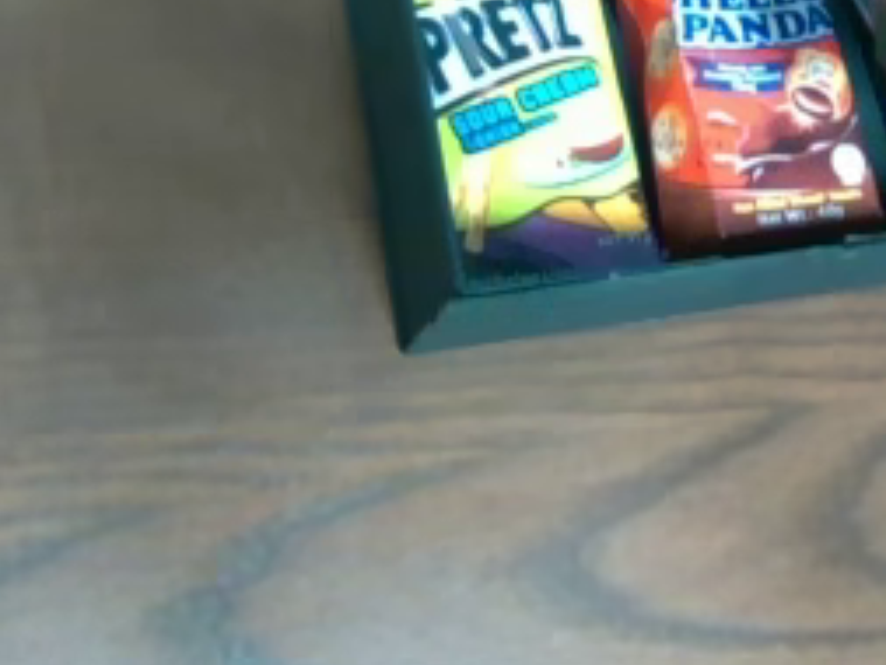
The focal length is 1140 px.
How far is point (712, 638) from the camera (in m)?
0.359
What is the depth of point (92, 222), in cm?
36.6
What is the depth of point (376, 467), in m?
0.357
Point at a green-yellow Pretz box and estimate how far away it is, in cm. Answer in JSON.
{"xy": [516, 43], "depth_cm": 37.7}
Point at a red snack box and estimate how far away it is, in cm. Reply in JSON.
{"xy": [765, 180], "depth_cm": 36.2}
